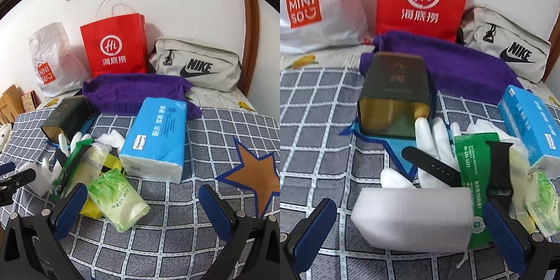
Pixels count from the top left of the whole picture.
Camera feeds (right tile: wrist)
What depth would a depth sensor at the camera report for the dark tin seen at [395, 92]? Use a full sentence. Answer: The z-distance from the camera to the dark tin seen at [395, 92] is 18.1 cm.
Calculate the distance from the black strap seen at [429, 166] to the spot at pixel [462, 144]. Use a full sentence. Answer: The black strap seen at [429, 166] and the spot at pixel [462, 144] sit about 4.7 cm from each other.
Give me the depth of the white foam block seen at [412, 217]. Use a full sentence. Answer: Looking through the camera, the white foam block seen at [412, 217] is about 10.5 cm away.
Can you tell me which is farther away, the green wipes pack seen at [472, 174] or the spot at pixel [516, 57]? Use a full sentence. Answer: Of the green wipes pack seen at [472, 174] and the spot at pixel [516, 57], the one farther from the camera is the spot at pixel [516, 57].
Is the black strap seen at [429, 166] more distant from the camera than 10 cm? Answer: yes
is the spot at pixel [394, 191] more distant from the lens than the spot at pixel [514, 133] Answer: no
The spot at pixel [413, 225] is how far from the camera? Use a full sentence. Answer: The distance between the camera and the spot at pixel [413, 225] comes out to 10.4 cm.
